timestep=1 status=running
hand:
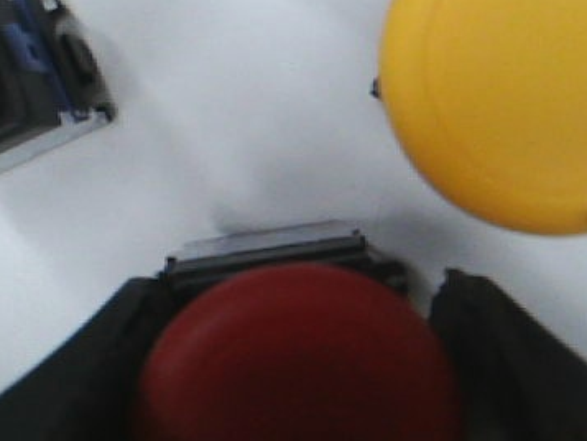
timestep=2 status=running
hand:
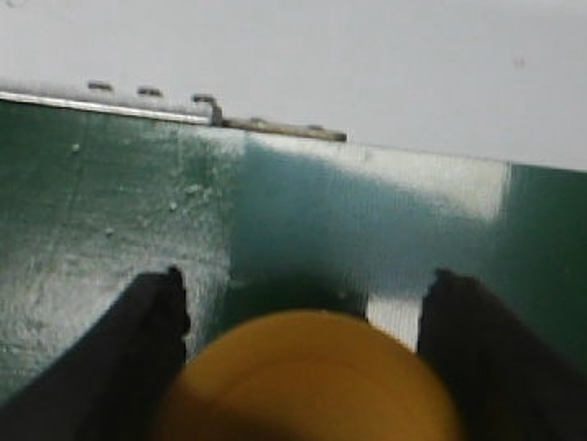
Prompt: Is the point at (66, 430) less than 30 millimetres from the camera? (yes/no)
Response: No.

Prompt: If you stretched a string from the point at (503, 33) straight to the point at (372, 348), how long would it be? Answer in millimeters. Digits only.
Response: 204

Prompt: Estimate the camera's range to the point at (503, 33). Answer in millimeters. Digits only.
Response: 282

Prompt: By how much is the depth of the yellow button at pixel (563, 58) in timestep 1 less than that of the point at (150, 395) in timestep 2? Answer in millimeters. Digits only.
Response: 26

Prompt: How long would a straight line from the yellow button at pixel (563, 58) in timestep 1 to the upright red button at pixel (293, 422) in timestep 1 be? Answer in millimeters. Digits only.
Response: 50

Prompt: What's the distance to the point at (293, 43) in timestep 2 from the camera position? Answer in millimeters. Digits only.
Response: 282

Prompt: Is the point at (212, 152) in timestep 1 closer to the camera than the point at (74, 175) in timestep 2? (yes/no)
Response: Yes.

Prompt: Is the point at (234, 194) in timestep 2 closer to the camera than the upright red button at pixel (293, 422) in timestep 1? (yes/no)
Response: No.

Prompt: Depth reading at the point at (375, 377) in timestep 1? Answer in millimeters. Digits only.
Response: 95

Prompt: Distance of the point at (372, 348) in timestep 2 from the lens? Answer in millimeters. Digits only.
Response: 107

